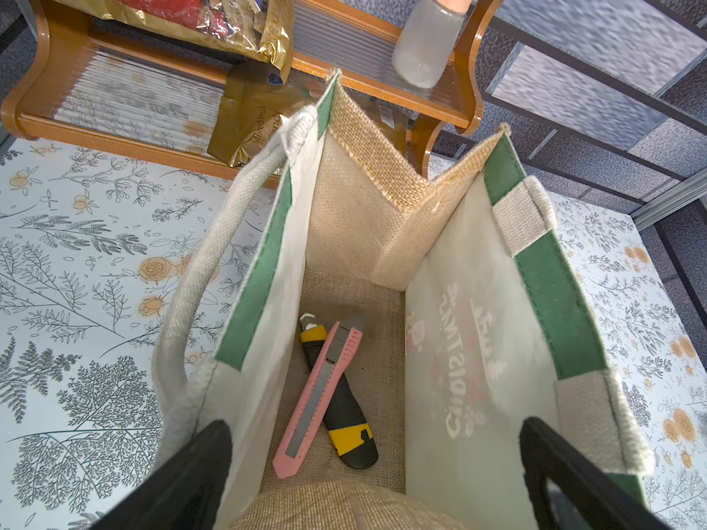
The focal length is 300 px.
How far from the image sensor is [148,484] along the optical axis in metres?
0.070

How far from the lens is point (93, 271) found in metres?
0.314

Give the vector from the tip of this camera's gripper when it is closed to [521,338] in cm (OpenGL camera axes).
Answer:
(9.6, 0.8, -8.1)

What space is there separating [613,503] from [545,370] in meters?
0.113

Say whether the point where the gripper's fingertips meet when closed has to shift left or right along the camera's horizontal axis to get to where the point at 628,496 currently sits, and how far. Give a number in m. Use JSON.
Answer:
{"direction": "right", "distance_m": 0.053}

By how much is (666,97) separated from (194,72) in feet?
2.592

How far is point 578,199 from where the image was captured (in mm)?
657

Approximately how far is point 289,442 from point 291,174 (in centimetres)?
23.0

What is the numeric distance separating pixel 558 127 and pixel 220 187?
1.994 ft

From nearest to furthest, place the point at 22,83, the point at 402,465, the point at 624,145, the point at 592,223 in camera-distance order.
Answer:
the point at 402,465 < the point at 22,83 < the point at 624,145 < the point at 592,223

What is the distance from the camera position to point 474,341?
22.0cm

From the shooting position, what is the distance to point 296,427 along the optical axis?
0.911ft

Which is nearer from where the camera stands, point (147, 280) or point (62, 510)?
point (62, 510)

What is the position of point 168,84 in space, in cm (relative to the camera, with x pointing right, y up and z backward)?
(-26.2, 24.1, -43.9)

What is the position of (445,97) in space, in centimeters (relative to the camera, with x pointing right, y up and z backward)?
(11.7, 19.7, -36.6)

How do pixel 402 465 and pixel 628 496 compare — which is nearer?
pixel 628 496

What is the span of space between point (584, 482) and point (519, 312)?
126mm

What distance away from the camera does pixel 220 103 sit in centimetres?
45.1

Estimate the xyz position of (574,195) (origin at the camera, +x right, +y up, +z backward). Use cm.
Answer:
(54.5, 16.1, -69.9)

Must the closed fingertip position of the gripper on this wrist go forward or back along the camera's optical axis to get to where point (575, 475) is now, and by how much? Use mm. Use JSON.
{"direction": "back", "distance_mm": 28}

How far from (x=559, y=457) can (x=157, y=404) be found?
1.046ft

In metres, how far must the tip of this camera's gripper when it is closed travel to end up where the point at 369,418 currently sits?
0.248

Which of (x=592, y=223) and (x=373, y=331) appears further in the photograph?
(x=592, y=223)

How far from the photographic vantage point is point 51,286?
299 millimetres

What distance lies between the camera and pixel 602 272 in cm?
57.0

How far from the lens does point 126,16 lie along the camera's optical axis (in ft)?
0.808

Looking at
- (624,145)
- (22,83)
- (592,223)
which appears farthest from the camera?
(592,223)
